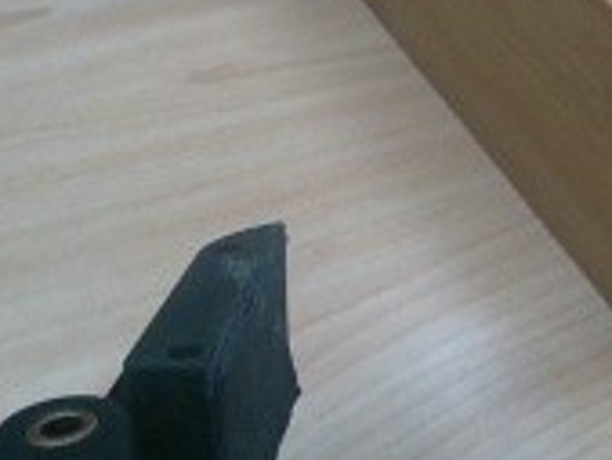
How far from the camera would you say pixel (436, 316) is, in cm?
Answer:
21.1
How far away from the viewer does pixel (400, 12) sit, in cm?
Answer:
27.9
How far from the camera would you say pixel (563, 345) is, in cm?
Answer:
20.5
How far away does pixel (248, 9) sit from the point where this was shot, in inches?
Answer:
11.8
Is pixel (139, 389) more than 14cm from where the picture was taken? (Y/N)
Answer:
N
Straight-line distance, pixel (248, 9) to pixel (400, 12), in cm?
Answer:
5.8
